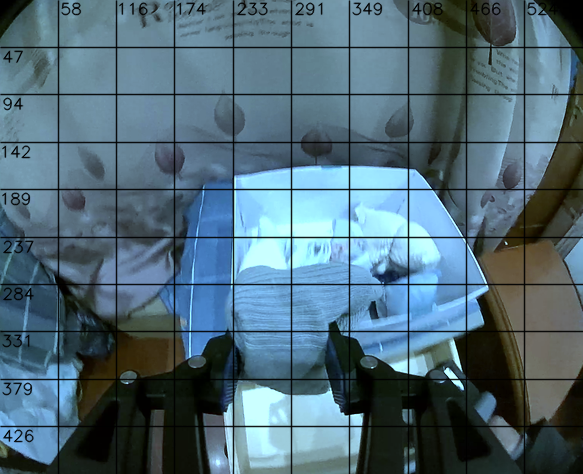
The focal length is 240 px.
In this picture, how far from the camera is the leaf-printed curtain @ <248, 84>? 29.6 centimetres
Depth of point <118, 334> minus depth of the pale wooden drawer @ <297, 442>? 38.3 centimetres
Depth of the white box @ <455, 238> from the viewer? 26.9 centimetres
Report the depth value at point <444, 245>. 29.5 centimetres
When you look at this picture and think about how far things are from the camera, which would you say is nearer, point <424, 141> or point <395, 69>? point <395, 69>
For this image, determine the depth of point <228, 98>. 31.4 centimetres
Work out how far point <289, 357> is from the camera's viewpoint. 9.0 centimetres
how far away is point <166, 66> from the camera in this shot 24.0 centimetres
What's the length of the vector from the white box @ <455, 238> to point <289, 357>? 29.4 centimetres
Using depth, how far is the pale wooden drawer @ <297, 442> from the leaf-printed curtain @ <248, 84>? 58.2 centimetres
